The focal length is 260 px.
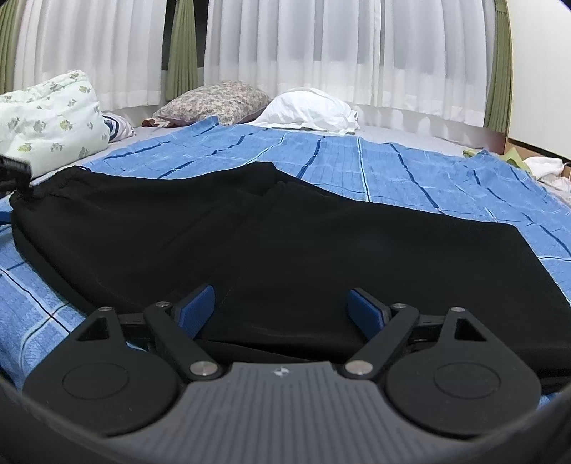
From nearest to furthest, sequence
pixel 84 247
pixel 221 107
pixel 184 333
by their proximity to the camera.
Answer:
1. pixel 184 333
2. pixel 84 247
3. pixel 221 107

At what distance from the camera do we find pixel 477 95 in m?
1.188

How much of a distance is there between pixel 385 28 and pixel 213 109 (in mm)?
1161

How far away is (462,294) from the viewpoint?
0.159m

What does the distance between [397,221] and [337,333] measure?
0.535 feet

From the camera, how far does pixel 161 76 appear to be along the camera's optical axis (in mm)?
1492

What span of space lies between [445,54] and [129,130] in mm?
1791

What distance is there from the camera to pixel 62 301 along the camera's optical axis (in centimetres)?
13.1

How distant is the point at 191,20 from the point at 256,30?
1.600 feet

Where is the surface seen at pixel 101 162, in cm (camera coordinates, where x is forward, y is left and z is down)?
(45.1, 37.5, -13.6)

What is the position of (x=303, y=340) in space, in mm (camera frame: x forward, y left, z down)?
(116, -10, 52)

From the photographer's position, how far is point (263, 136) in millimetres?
695

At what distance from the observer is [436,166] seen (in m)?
0.541

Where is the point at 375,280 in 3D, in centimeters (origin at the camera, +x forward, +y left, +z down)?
(17.7, -6.5, 3.7)

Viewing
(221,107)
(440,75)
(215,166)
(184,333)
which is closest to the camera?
(184,333)

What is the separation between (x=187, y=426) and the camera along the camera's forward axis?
3.7 centimetres

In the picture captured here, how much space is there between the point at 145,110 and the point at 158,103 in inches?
4.44

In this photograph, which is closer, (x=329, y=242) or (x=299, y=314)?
(x=299, y=314)

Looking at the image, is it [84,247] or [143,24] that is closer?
[84,247]

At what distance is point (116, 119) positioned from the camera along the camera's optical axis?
2.893 ft

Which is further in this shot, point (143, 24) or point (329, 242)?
point (143, 24)

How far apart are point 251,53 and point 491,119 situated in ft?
5.322

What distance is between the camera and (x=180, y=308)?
93 mm
